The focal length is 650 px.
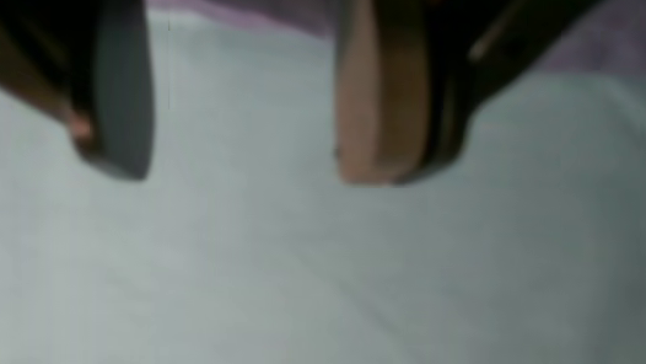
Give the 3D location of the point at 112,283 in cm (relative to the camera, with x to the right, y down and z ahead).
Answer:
(-9.6, 4.6, 29.8)

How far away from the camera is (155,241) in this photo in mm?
285

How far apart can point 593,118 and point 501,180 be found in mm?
37

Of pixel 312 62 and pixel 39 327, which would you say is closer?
pixel 312 62

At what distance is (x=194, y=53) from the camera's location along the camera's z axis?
249mm

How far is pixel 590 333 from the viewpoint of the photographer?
26.4 centimetres

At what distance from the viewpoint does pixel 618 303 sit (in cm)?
25.7

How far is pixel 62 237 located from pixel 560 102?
215mm

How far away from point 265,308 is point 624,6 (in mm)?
177

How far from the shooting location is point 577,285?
25.8 centimetres

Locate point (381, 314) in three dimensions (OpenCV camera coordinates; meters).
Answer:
(0.023, 0.052, 0.277)

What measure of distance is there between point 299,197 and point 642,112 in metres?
0.123

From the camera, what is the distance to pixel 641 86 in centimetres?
22.6

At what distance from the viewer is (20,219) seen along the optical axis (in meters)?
0.294

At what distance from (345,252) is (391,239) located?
19 millimetres

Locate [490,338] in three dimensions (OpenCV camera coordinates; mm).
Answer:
(63, 58, 272)

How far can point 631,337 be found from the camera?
26.1 centimetres

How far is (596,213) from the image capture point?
246 millimetres

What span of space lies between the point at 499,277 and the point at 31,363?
0.224 meters
